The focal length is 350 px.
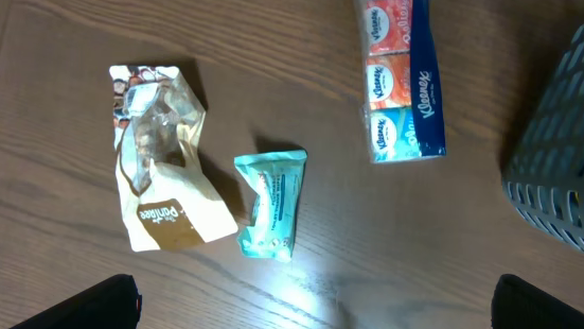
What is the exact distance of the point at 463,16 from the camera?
386 millimetres

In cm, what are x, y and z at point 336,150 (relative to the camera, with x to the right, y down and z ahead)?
(5.3, -1.7, 40.6)

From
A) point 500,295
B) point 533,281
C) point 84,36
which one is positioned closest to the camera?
point 500,295

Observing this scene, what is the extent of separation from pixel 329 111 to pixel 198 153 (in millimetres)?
167

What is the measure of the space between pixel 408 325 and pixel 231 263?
22.5cm

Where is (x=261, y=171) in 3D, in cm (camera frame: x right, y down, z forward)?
(-3.2, 0.7, 36.4)

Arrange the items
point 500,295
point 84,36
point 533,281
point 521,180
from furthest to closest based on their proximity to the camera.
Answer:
1. point 84,36
2. point 533,281
3. point 521,180
4. point 500,295

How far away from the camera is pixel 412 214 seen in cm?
39.5

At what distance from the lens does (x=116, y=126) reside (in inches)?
17.27

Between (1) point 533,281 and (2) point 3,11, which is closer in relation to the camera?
(1) point 533,281

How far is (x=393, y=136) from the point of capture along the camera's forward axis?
34.1 cm

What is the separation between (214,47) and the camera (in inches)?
16.75

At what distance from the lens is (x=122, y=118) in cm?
43.0

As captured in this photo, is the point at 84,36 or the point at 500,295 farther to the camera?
the point at 84,36

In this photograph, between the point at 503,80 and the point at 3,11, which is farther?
the point at 3,11

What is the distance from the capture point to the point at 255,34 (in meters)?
0.418

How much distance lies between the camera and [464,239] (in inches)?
15.23

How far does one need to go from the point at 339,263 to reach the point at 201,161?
0.208m

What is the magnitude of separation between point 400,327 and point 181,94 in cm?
36.9

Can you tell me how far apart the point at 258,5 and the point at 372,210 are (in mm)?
280

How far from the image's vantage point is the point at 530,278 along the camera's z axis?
37.8 centimetres

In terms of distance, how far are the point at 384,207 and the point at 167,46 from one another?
329 millimetres

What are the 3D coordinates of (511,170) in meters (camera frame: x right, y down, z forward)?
(0.232, 0.006, 0.356)
